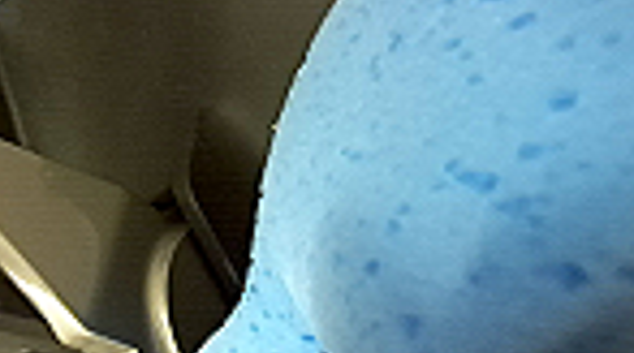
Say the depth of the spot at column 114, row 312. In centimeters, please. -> approx. 15.3 centimeters
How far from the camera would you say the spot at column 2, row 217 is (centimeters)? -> approx. 14.1 centimeters
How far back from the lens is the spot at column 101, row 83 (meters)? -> approx. 0.296 meters
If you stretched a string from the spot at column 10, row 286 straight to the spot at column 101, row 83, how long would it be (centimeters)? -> approx. 20.3 centimeters
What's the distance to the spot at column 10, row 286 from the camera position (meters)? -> approx. 0.138 meters
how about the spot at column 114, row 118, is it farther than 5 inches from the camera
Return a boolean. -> true
